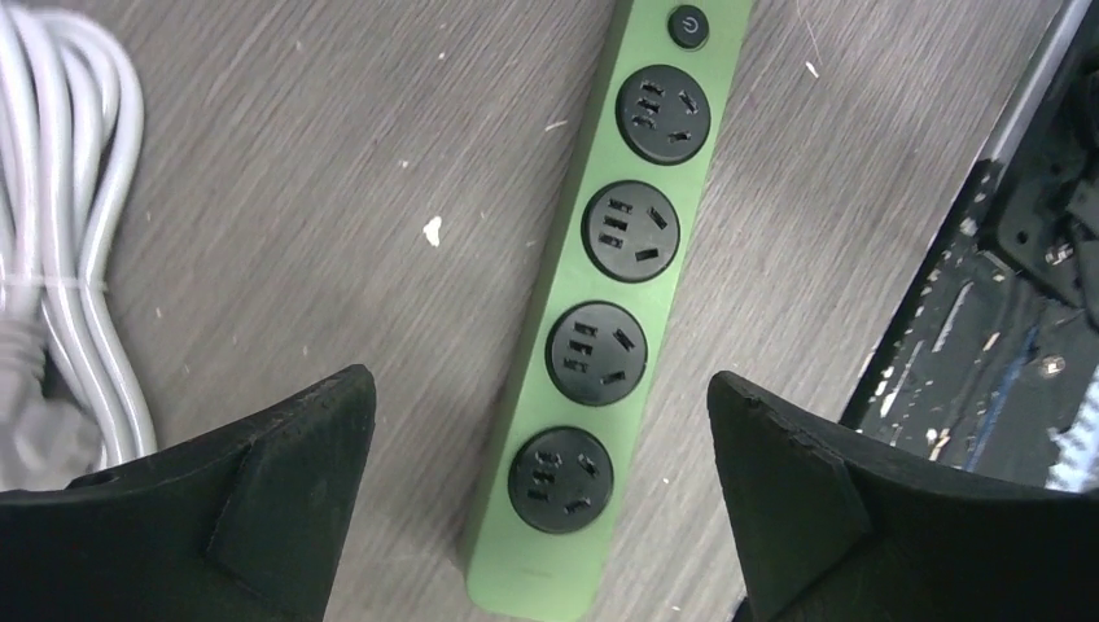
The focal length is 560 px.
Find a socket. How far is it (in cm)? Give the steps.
Pixel: (563, 469)
Opposite edges: (560, 428), (560, 534)
Span in the image = 534 - 428 = 106 px
True span ≈ 3.6 cm
Depth = focal length * true span / span in the image = 560 * 3.6 / 106 = 19.0 cm
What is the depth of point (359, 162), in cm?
20.5
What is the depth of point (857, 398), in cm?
25.2
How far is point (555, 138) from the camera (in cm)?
22.3
